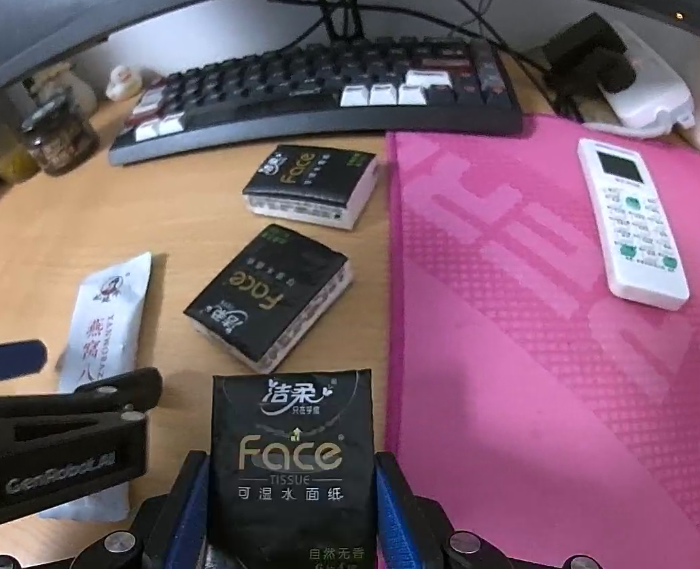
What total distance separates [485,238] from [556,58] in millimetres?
224

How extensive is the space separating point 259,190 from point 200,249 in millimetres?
47

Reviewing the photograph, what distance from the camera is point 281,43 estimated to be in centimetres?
37.7

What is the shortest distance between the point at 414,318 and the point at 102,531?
0.164m

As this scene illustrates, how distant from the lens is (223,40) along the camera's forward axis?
0.381 meters

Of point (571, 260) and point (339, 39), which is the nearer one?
point (571, 260)

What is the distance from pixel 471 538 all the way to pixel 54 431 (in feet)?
0.356

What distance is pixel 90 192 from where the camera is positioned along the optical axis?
290 millimetres

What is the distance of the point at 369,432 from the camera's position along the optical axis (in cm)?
10.9

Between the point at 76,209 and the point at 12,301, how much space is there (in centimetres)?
9.1

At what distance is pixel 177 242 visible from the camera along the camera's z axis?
0.231 meters

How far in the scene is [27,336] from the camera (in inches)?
8.06

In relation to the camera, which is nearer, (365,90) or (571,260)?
(571,260)

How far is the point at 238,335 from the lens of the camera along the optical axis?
0.161 metres

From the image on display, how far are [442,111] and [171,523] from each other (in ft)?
0.839

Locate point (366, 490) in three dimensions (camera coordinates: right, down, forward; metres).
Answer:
(0.006, 0.053, 0.100)

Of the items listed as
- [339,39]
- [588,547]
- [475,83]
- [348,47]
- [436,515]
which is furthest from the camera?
[339,39]

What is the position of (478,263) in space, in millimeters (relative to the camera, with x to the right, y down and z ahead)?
(61, -11, 193)

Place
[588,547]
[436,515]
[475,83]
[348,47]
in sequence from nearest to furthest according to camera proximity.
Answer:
[436,515]
[588,547]
[475,83]
[348,47]

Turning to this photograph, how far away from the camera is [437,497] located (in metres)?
0.132

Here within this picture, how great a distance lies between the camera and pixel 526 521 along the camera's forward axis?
12.3 centimetres

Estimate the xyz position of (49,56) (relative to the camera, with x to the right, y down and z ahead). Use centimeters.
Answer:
(-18.4, -16.2, 19.4)

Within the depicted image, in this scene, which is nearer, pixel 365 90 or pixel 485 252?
pixel 485 252
